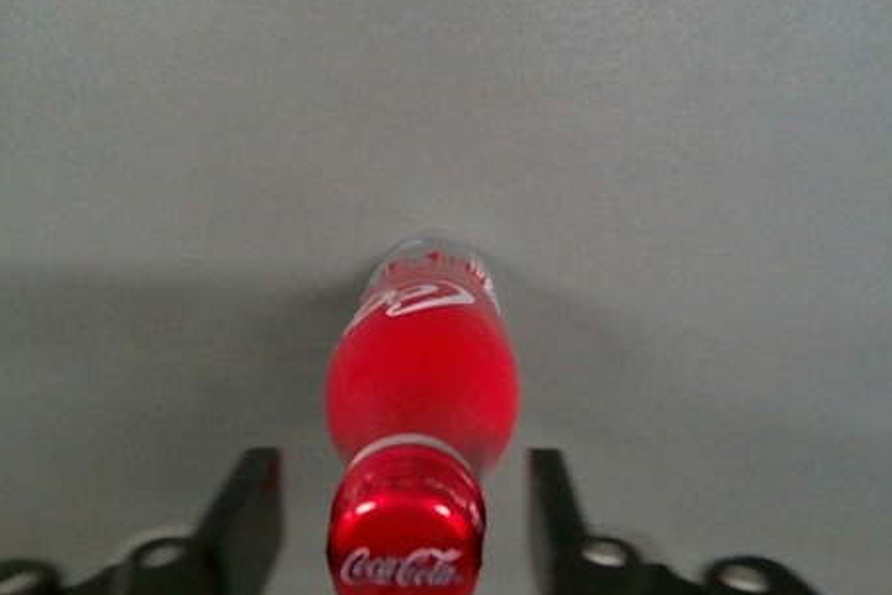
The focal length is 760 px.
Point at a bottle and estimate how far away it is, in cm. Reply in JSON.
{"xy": [421, 392], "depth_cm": 16.6}
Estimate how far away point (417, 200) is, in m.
0.299
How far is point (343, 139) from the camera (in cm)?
29.5
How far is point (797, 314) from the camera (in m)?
0.308
